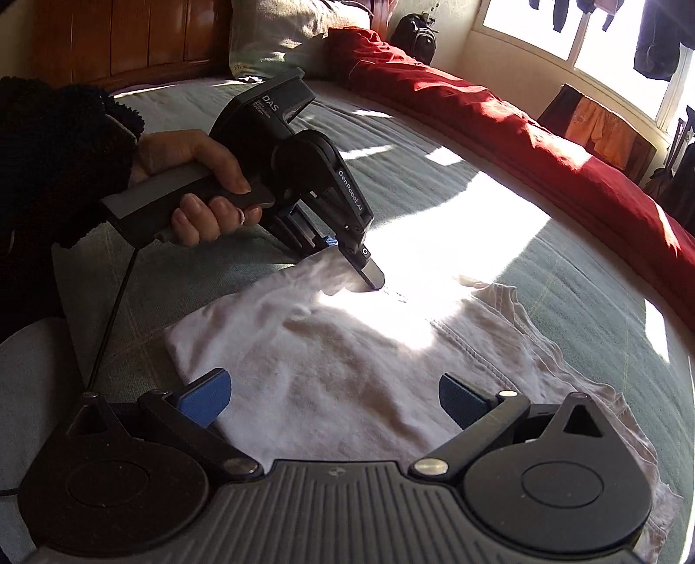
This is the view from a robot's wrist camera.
What is the direct line distance between point (x=371, y=73) and point (x=321, y=168)?
A. 44 cm B. 177 cm C. 88 cm
Answer: C
How far is point (x=180, y=290) from point (x=128, y=130)?
A. 13 cm B. 26 cm C. 18 cm
Answer: A
Determine whether point (x=336, y=63) is located at a distance greater than 70 cm from the camera.
A. Yes B. No
Answer: A
